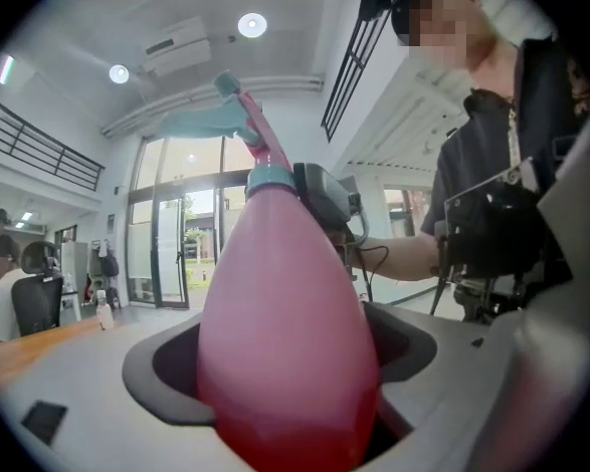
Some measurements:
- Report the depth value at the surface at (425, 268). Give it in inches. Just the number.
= 9.6
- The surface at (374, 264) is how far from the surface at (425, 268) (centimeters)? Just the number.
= 11.6
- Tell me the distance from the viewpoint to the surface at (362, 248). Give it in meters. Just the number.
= 0.244
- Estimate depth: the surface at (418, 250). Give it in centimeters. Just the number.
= 24.6
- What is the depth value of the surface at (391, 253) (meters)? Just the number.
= 0.251
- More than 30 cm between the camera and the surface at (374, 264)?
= nope
